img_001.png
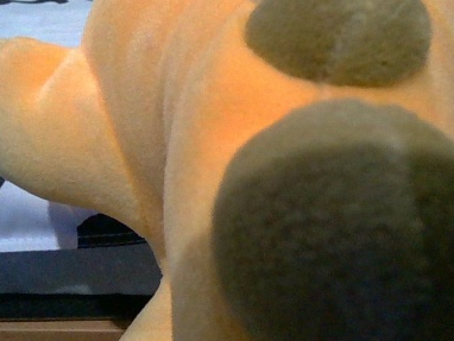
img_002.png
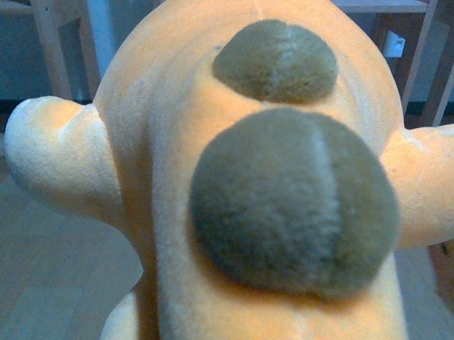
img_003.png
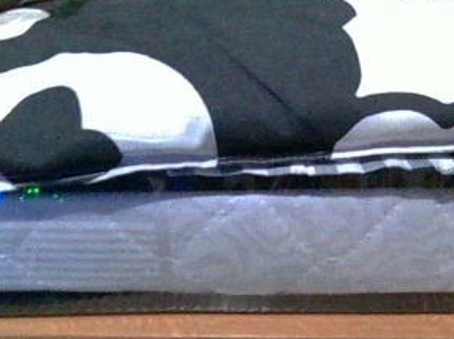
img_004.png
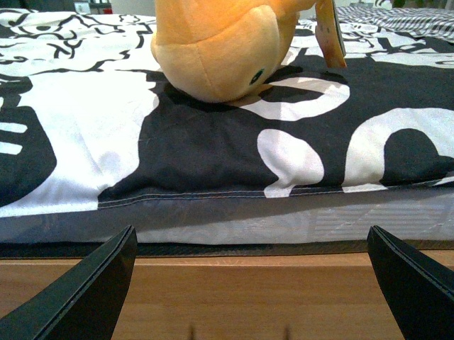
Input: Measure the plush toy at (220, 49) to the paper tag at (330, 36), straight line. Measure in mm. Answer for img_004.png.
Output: ~158 millimetres
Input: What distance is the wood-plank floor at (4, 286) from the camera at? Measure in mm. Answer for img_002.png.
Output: ~732 millimetres
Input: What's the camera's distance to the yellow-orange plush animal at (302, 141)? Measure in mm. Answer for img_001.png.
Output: ~53 millimetres
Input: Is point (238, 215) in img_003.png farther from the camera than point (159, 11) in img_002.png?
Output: yes
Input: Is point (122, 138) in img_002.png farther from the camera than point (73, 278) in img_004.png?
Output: yes
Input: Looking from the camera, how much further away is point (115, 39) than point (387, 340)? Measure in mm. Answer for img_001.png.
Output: ~60 millimetres
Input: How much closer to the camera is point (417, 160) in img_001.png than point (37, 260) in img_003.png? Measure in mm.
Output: 233 millimetres
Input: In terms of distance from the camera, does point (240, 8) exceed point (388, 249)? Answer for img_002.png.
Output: yes
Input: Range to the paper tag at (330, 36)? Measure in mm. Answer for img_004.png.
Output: ~283 millimetres
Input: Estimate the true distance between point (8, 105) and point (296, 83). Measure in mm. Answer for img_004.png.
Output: ~260 millimetres
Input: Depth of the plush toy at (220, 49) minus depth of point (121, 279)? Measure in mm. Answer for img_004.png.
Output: ~96 millimetres
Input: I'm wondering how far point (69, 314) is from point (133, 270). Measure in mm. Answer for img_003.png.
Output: ~37 millimetres
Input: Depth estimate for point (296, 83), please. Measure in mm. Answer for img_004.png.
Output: ~280 millimetres
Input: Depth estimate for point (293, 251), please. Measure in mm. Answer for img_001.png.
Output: ~50 millimetres
